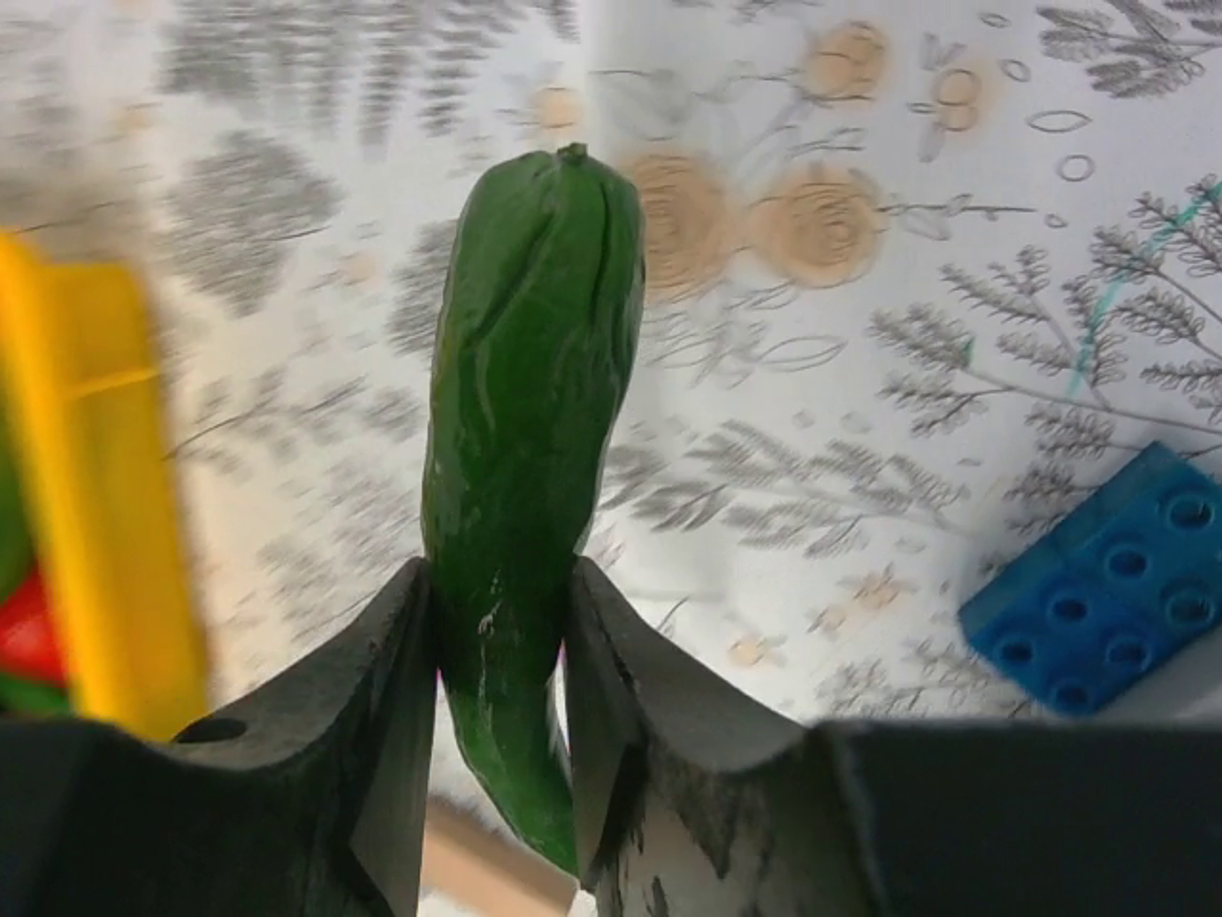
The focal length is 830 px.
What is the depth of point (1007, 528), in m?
0.21
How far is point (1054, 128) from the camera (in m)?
0.18
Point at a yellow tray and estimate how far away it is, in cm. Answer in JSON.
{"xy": [77, 367], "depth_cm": 26.1}
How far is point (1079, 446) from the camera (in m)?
0.20
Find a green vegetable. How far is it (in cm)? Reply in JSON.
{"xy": [545, 281], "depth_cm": 9.7}
